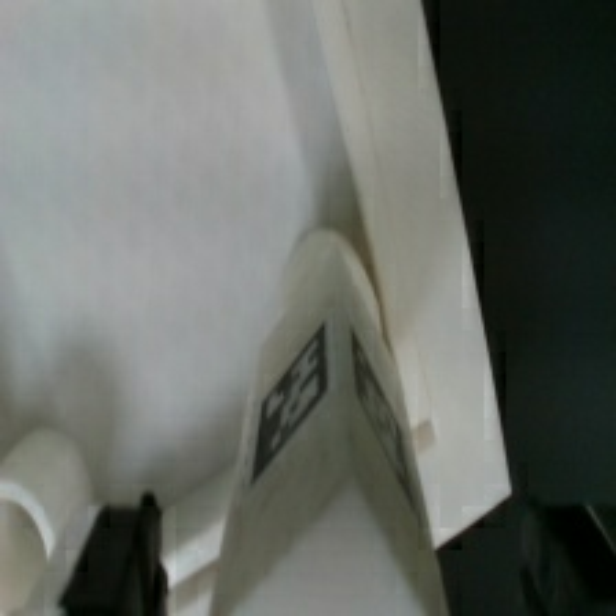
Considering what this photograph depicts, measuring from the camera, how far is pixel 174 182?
0.513 ft

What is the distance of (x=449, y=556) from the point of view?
0.584 feet

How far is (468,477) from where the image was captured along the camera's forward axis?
0.145 meters

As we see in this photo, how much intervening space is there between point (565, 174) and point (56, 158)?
0.601ft

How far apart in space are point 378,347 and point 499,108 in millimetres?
74

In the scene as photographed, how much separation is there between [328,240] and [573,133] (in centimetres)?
9.2

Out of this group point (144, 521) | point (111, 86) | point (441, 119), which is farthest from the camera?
point (111, 86)

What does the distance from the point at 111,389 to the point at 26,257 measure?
4.0 centimetres

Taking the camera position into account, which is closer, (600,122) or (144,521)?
(144,521)

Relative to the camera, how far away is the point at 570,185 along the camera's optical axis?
0.526ft

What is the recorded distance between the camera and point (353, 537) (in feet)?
0.217

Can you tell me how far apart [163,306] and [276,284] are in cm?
4.2

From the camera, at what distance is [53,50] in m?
0.150

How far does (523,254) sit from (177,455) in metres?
0.139

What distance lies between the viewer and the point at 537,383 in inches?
6.67

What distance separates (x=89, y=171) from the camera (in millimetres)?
155

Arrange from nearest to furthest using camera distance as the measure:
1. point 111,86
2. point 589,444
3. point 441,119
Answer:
point 441,119, point 111,86, point 589,444

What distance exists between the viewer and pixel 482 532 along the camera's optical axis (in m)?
0.177

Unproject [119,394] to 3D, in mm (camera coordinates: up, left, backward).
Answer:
(-20, 74, -166)

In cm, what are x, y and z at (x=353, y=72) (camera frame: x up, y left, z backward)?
(3.8, -1.2, -12.8)

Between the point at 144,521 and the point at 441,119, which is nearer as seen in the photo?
the point at 144,521

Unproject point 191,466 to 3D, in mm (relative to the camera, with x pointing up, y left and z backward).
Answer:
(-36, 48, -170)

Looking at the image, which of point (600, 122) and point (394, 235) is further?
point (600, 122)
